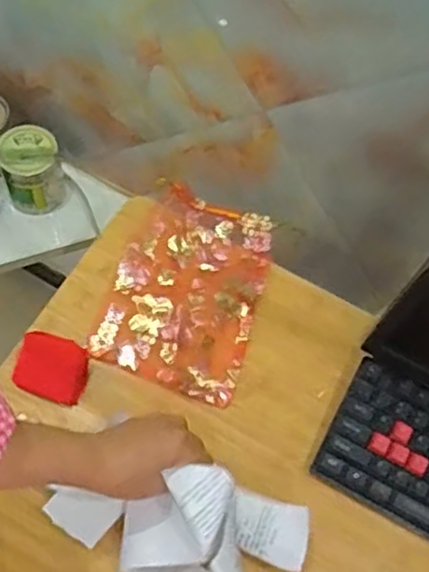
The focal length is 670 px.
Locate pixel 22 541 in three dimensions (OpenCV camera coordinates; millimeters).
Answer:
(-163, 218, 566)

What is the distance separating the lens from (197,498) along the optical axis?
1.720 ft

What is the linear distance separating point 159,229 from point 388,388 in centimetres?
28.6

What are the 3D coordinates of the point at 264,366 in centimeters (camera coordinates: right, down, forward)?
(5.0, 8.2, 68.6)

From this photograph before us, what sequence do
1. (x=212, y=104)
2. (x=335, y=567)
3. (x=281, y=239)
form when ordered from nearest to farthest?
(x=335, y=567) < (x=212, y=104) < (x=281, y=239)

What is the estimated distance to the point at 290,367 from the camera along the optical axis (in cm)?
69.1

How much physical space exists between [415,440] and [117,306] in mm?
316

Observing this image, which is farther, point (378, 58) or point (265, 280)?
point (265, 280)

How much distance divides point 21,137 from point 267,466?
1.906 feet

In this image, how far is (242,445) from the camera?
25.42 inches

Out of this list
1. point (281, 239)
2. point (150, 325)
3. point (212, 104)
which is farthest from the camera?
point (281, 239)

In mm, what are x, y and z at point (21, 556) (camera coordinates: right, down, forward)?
(-163, 230, 564)

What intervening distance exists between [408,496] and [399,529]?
0.033 metres

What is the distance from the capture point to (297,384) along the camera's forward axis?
68.3 centimetres

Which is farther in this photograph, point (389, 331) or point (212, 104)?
point (212, 104)

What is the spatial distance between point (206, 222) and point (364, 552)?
37.2 centimetres

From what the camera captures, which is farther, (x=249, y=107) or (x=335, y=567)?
(x=249, y=107)

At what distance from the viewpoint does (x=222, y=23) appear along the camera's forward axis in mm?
671

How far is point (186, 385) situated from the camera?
0.655 meters

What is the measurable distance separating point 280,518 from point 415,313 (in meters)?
0.226

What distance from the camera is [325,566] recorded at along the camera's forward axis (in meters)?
0.608

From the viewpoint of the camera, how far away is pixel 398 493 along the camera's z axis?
0.613m

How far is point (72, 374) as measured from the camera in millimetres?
647
